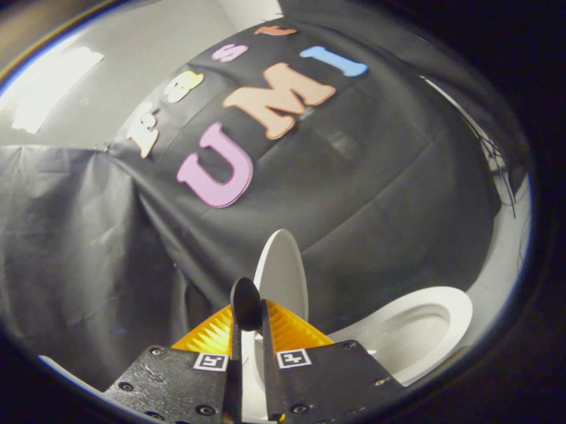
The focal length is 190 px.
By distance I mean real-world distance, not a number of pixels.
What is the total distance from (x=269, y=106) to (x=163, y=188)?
2.222ft

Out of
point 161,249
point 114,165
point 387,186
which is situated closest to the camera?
point 387,186

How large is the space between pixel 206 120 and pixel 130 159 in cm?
64.0

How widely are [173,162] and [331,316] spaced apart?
109.6cm

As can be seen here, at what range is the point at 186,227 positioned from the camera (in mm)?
775

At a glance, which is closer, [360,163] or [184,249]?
[360,163]

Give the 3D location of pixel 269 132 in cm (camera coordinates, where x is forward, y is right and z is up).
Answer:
(65.8, -4.0, 34.6)

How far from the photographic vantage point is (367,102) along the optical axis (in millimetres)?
554

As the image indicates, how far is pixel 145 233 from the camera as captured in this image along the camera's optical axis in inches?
27.07

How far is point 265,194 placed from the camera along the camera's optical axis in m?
0.694

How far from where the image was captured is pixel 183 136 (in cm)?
75.5

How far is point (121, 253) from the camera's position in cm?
51.9

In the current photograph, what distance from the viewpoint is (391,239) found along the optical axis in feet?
1.942

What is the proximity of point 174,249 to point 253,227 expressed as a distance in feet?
1.249

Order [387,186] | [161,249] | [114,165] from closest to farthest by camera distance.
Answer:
[387,186] → [161,249] → [114,165]

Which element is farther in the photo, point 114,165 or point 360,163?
point 114,165

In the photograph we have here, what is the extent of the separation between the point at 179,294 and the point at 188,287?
6.0 centimetres

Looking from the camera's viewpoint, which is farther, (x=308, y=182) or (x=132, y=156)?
(x=132, y=156)

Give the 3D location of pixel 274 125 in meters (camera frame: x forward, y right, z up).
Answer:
(0.652, -0.021, 0.375)

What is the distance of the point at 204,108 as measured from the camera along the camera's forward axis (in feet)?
2.330

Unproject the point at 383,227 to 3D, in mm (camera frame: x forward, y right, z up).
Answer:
(597, 356, -57)

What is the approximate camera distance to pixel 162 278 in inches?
23.22

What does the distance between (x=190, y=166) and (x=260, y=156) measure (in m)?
0.343
